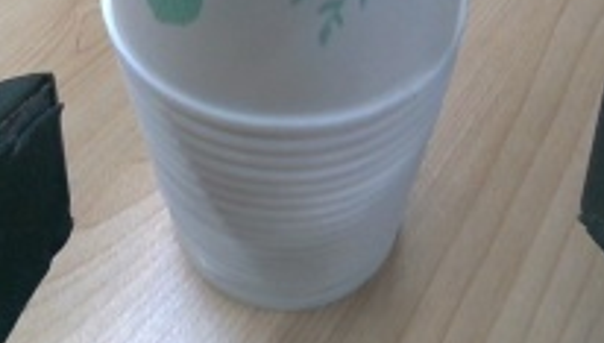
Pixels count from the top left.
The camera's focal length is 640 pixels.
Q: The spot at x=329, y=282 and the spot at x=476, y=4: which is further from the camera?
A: spot at x=476, y=4
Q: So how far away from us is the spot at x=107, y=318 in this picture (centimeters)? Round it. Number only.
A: 19
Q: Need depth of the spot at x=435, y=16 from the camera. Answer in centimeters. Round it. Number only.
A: 10
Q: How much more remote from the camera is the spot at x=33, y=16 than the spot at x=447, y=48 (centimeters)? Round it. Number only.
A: 13
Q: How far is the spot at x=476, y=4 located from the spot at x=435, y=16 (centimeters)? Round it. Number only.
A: 17
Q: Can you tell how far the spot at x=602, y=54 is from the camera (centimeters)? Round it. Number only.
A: 24
